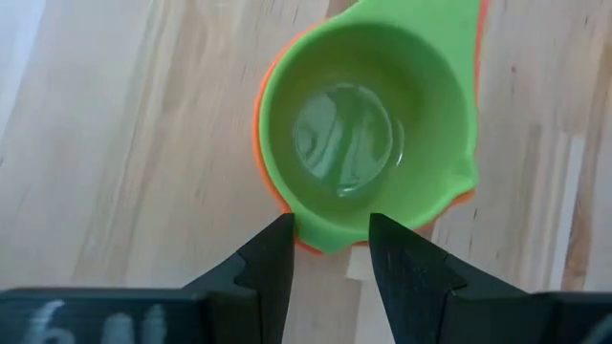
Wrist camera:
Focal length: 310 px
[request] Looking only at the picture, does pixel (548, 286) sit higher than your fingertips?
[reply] no
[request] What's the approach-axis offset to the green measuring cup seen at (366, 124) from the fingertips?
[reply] 2.1 inches
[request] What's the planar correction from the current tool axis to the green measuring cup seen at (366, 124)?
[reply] right: 0.7 inches, up: 1.0 inches
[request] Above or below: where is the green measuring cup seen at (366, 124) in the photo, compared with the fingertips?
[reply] above
